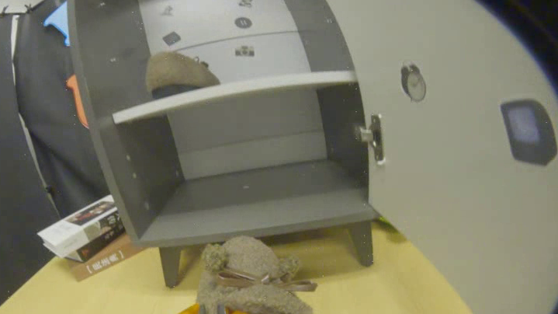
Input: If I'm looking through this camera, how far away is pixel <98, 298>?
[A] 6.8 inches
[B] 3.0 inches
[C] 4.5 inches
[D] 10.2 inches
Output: D
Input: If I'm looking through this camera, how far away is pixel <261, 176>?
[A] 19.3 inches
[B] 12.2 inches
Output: A
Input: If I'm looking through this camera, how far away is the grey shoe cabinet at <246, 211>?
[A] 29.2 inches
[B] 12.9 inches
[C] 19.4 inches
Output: B
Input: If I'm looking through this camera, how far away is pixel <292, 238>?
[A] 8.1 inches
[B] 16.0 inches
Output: B
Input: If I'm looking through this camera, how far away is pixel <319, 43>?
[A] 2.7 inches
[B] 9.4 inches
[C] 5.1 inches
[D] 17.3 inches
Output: D
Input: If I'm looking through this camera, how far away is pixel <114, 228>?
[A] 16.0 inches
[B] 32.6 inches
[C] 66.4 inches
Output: A
